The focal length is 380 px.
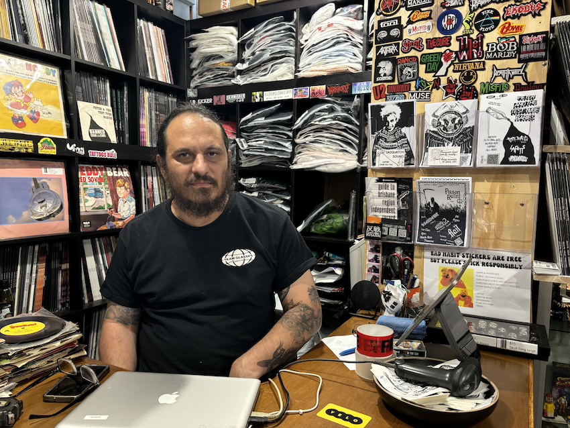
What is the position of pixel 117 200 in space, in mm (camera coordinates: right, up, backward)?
(-1037, 81, -2322)

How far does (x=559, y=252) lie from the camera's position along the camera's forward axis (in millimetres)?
1312

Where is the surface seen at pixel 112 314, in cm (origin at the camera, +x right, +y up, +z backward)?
(-64, -37, -139)

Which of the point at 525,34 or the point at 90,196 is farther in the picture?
the point at 90,196

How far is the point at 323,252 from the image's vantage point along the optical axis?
2344mm

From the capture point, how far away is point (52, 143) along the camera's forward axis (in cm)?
192

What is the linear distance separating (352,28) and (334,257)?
1.33m

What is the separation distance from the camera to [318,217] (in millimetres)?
2303

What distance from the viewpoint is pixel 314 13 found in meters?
2.26

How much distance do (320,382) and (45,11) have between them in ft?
7.32

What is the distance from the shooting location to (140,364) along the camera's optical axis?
138 cm

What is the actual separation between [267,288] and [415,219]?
654 mm

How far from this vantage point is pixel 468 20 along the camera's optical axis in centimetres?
140

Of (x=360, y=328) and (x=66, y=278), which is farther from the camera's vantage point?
(x=66, y=278)

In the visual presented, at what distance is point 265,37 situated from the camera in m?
2.38

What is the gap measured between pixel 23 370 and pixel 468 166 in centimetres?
157

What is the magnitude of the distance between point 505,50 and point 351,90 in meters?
0.88

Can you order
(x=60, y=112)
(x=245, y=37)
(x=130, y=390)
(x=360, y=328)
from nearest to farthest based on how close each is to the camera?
(x=130, y=390)
(x=360, y=328)
(x=60, y=112)
(x=245, y=37)

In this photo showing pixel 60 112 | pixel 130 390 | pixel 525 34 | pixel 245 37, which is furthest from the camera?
pixel 245 37

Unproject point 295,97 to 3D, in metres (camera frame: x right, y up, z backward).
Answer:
(0.06, 0.70, -2.27)

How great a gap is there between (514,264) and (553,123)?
531 millimetres

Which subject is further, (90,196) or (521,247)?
(90,196)

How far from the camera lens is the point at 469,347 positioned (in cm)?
104
